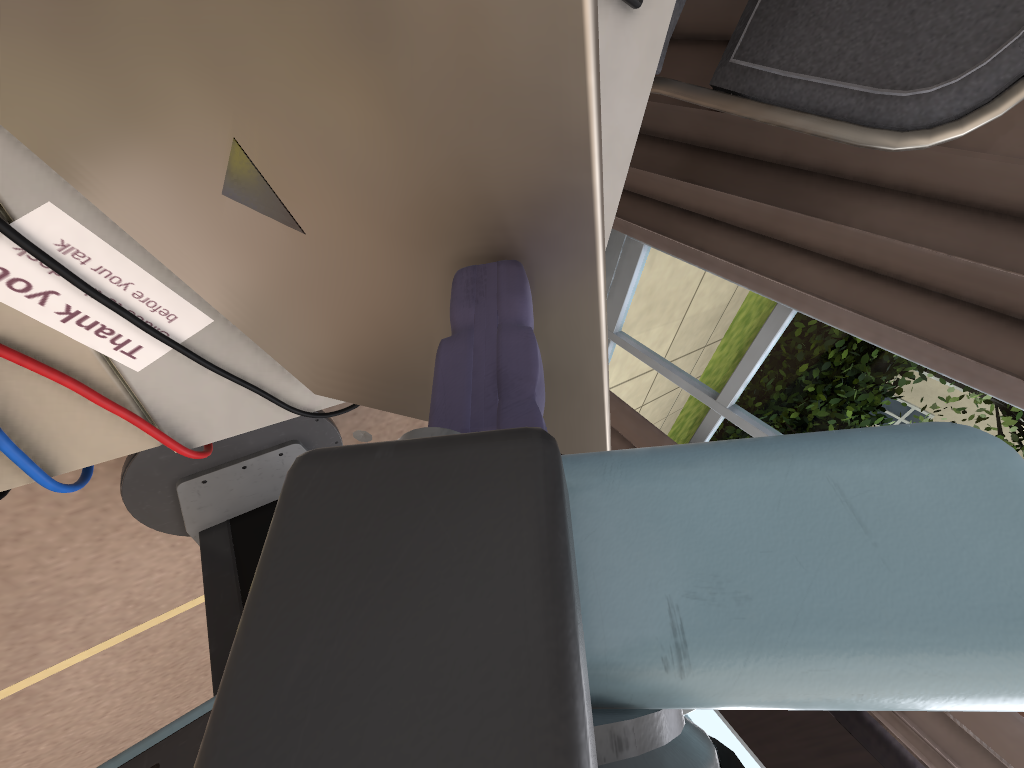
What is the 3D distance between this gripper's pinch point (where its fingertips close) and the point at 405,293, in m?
0.05

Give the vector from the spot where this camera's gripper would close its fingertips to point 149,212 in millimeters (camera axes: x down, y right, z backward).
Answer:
(-43, -153, -45)

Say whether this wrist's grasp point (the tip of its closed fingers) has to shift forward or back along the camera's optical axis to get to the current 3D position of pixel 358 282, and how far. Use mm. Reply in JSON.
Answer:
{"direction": "forward", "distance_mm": 33}

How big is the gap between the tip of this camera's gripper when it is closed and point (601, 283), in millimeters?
32

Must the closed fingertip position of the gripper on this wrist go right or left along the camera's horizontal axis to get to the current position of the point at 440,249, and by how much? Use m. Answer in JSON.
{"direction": "left", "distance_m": 0.018}

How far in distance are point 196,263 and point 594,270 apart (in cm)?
20.0

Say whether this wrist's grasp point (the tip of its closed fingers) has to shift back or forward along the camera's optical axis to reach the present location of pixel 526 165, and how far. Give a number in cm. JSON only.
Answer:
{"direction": "back", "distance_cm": 2.9}

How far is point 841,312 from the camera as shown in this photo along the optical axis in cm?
74.6

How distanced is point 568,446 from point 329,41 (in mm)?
182

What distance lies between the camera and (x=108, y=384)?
0.23 m

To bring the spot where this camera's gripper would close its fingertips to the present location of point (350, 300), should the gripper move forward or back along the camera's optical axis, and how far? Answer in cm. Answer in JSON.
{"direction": "forward", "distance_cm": 4.6}

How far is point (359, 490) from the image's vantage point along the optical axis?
3.8cm

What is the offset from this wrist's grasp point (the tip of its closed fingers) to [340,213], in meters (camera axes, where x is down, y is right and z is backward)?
(-0.024, -0.051, -0.005)

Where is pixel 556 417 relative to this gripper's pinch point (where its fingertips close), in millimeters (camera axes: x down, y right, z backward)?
(48, 27, -68)

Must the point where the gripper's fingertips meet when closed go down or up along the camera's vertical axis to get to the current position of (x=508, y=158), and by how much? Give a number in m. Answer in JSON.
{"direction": "up", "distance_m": 0.021}

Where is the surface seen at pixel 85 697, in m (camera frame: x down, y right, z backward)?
(1.136, -1.546, -1.326)

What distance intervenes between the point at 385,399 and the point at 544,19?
21.9 centimetres

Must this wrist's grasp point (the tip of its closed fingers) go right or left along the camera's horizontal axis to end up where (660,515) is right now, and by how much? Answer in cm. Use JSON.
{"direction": "right", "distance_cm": 2.6}

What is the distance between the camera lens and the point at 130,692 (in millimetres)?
1444

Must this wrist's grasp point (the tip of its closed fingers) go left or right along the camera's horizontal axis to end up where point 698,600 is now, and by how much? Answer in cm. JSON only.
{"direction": "right", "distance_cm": 2.8}
